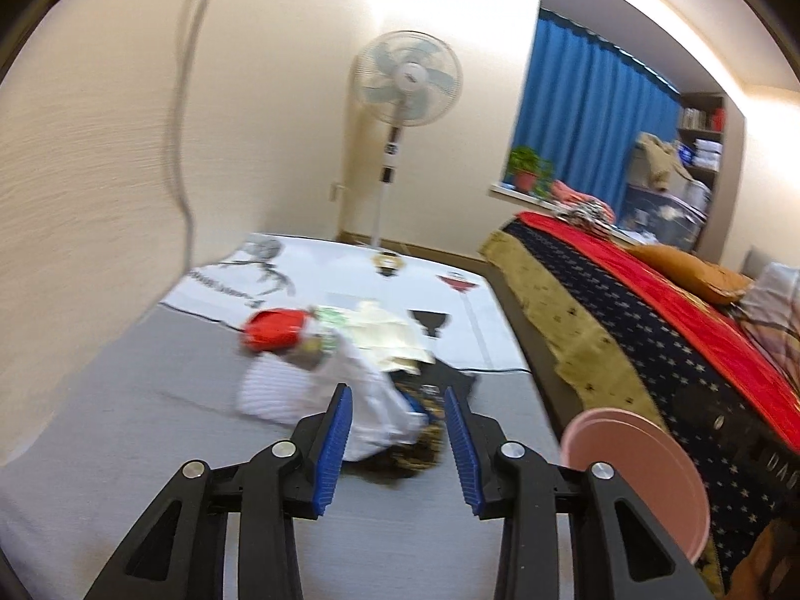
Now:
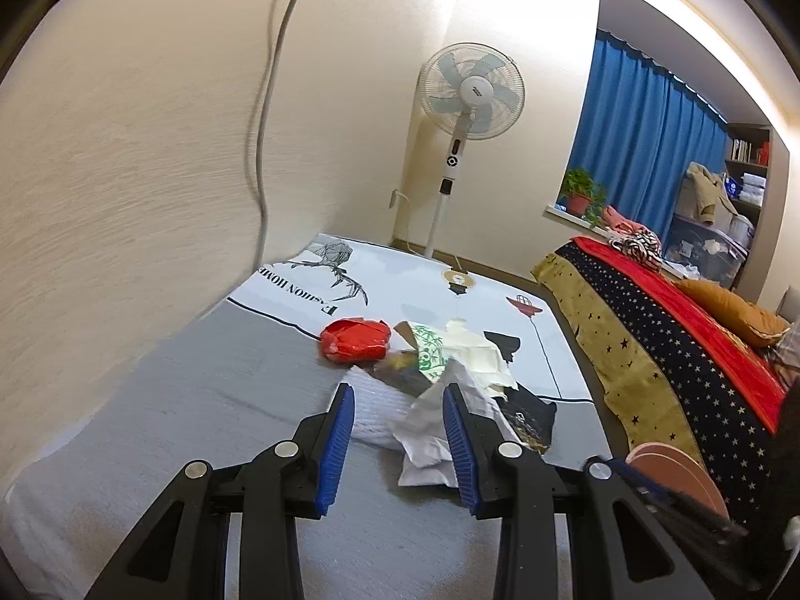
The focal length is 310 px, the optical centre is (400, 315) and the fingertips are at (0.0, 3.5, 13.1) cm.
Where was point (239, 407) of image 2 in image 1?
[170, 401]
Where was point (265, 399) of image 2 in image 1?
[191, 391]
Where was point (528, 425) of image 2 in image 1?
[440, 398]
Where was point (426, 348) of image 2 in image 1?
[331, 329]
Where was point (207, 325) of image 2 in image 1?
[143, 330]
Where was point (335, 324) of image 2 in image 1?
[257, 316]
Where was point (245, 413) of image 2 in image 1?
[174, 405]
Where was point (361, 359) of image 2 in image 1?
[276, 346]
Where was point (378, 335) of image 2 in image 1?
[293, 321]
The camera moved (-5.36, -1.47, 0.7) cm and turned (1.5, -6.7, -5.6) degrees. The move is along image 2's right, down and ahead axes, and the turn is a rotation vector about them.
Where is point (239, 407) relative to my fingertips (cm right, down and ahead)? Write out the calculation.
Match in image 1: (170, 401)
Lens distortion: too large to triangulate
Depth by eye: about 22.2 cm
Right of the camera: about -13.2 cm
Down from the camera: about 7.6 cm
From the fingertips = (right, down, depth) - fingertips = (-13.2, 7.6, 22.2) - (0.0, 3.5, 13.1) = (-13.2, 4.1, 9.1) cm
Between the fingers? no
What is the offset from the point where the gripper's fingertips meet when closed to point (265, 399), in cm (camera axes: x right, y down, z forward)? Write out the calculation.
Match in image 1: (191, 391)
Lens distortion: too large to triangulate
Depth by eye: about 23.9 cm
Right of the camera: about -11.4 cm
Down from the camera: about 7.2 cm
From the fingertips = (right, down, depth) - fingertips = (-11.4, 7.2, 23.9) - (0.0, 3.5, 13.1) = (-11.4, 3.7, 10.8) cm
Between the fingers? no
